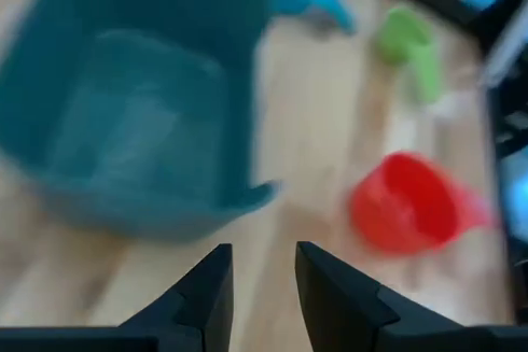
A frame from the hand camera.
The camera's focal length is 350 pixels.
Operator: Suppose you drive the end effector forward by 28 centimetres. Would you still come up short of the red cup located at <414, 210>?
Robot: No.
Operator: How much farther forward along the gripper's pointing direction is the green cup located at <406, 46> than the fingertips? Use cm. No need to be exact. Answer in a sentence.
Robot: The along-axis distance from the fingertips to the green cup located at <406, 46> works out to 38 centimetres.
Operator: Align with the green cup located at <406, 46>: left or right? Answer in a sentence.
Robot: The lateral correction needed for the green cup located at <406, 46> is to the right.
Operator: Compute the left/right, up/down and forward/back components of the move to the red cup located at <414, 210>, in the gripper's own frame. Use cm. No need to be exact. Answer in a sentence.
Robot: The TCP reaches the red cup located at <414, 210> after a tool-frame translation of 15 centimetres to the right, 6 centimetres down and 19 centimetres forward.
